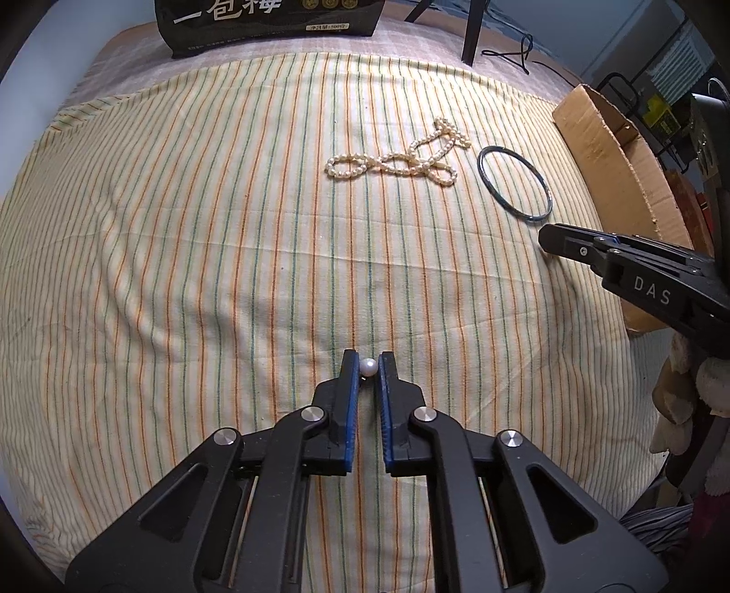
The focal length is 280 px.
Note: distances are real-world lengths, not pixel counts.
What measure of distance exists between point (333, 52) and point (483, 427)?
0.315 m

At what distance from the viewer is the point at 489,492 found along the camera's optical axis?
0.186ft

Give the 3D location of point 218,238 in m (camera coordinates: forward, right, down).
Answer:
(0.129, -0.075, -0.025)

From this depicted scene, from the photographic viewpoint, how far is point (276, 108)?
0.160 m

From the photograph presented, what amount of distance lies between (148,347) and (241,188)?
0.099 m

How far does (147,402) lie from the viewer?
10.0 centimetres

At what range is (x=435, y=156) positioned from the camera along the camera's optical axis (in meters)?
0.167

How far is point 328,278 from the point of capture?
13.5 centimetres

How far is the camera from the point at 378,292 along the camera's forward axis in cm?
13.7

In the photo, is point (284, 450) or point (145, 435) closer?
point (284, 450)

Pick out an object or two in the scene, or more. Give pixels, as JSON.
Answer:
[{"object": "pearl necklace", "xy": [424, 165]}, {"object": "blue-green bangle", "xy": [514, 184]}]

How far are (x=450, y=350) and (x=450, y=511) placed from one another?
9.7 centimetres

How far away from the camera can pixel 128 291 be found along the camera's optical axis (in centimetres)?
11.0

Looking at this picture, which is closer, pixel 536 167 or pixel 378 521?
pixel 378 521

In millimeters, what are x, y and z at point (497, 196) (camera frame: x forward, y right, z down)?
(167, 88, -61)

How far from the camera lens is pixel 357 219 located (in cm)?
14.6

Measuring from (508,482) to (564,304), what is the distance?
15.2 cm

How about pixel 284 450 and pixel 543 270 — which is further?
pixel 543 270
